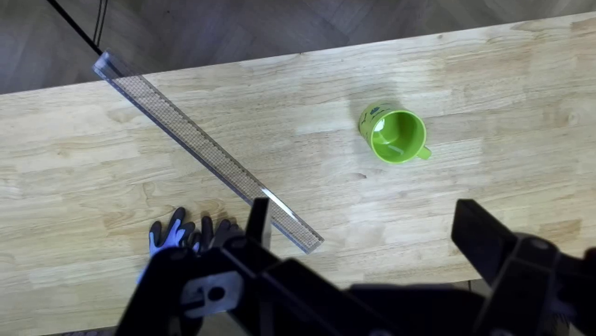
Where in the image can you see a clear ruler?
[208, 153]

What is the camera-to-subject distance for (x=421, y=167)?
2.116 feet

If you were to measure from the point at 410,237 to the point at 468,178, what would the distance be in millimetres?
162

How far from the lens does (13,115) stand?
1.921ft

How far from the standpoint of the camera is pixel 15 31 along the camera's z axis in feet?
3.902

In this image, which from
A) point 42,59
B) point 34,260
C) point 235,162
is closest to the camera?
point 235,162

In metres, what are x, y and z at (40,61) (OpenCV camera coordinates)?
(-0.926, -0.386, 1.223)

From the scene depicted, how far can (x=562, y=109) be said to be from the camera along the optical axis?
61.4 centimetres

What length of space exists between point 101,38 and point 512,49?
1.246m

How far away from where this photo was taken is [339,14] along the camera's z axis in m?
1.212

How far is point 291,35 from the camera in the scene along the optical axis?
1.226m

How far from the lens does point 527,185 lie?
665 millimetres

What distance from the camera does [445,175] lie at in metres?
0.653

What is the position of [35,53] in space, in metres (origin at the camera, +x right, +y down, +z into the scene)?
(-0.938, -0.413, 1.214)

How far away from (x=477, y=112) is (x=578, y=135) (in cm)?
20.1

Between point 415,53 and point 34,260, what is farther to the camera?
point 34,260

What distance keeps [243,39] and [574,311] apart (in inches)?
49.47

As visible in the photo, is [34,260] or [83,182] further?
[34,260]
